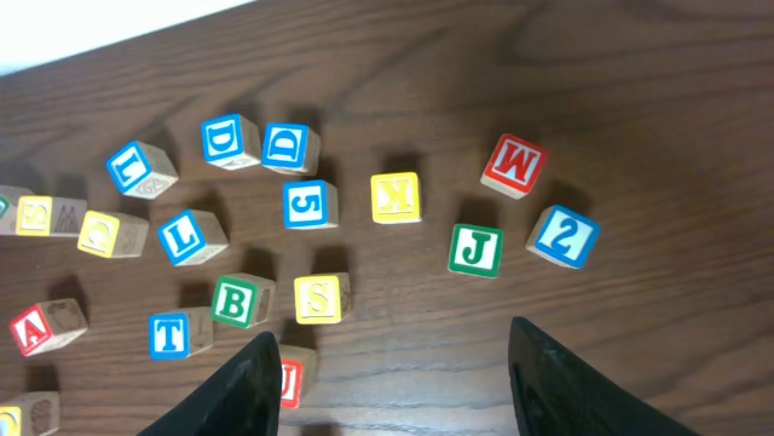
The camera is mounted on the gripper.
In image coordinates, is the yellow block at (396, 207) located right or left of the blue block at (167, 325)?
right

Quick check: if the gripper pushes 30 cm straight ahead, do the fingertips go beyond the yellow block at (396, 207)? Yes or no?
yes

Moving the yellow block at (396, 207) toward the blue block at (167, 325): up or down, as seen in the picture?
down

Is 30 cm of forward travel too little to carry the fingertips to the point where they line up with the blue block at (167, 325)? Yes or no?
no

